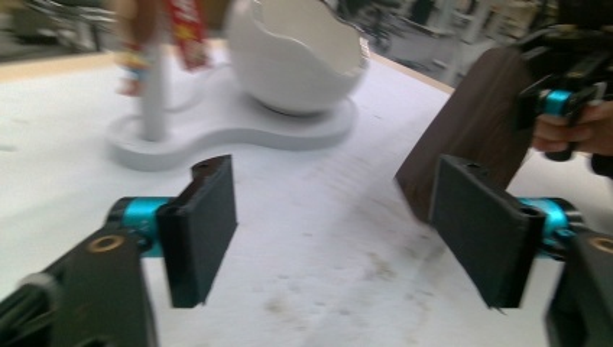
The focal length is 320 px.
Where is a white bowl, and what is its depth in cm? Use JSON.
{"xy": [298, 52], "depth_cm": 23.9}
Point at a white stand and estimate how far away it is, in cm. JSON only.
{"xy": [153, 139], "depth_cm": 22.6}
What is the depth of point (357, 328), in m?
0.168
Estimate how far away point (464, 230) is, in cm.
9.2
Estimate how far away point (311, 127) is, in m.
0.295
